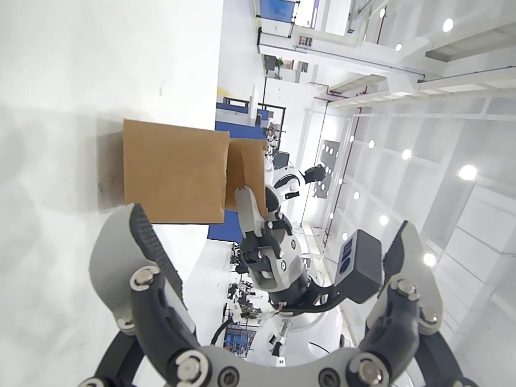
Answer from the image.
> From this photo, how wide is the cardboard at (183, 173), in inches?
3 in
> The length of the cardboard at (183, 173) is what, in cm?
12 cm
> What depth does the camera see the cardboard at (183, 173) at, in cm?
20 cm
